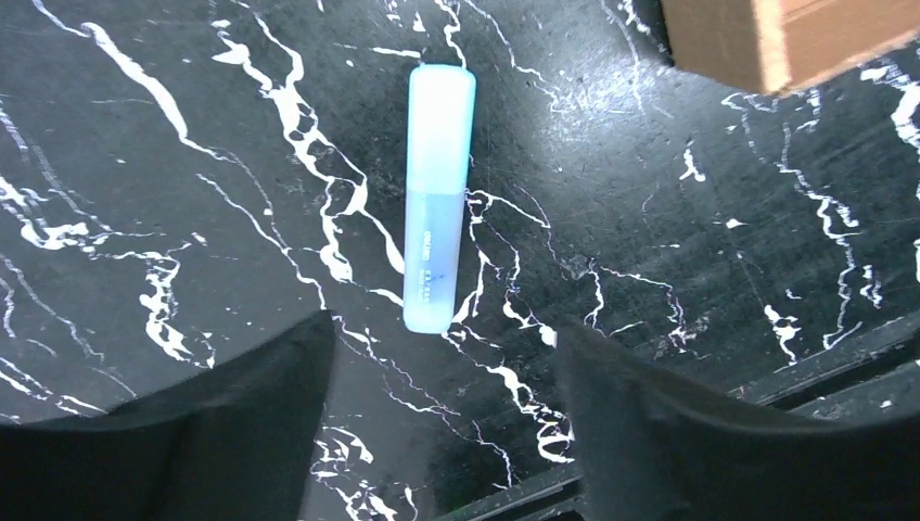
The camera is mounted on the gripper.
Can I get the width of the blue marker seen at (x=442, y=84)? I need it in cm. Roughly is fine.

2 centimetres

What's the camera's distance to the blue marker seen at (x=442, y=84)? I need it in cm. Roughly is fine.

17 centimetres

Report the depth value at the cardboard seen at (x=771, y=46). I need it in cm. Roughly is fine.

11 centimetres

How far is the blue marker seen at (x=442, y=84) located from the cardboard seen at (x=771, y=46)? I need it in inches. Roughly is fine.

4 inches

